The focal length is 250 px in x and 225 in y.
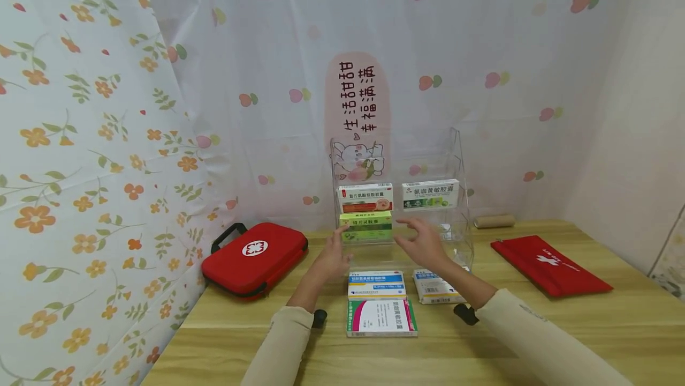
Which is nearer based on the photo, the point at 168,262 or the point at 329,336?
the point at 329,336

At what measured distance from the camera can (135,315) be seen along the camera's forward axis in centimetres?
46.2

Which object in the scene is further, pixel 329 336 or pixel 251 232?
pixel 251 232

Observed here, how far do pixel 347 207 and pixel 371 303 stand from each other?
0.24 meters

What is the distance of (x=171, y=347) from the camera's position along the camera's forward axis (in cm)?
49.6

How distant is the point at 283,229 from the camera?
739 millimetres

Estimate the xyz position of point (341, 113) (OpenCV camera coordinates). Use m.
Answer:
(0.006, -0.220, 0.618)

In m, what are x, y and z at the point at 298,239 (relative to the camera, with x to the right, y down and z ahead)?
(-0.111, 0.138, 0.686)

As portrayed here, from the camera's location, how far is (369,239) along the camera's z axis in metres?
0.64

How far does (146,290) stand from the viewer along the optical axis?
49.1 centimetres

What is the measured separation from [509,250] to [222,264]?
0.71 metres

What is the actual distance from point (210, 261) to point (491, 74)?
82.6cm

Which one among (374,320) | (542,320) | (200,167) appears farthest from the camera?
(200,167)

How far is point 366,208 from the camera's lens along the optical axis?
0.63m

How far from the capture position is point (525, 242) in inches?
25.76

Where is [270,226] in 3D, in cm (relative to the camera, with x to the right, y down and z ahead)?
(-20.6, 10.9, 75.6)

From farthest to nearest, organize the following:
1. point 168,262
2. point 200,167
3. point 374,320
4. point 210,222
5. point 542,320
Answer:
point 210,222 > point 200,167 > point 168,262 > point 374,320 > point 542,320

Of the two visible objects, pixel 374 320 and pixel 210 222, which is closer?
pixel 374 320

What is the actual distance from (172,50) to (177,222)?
390mm

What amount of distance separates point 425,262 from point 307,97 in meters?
0.48

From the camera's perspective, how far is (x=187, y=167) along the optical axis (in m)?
0.59

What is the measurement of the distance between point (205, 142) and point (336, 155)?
0.32 meters

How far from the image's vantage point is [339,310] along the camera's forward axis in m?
0.53
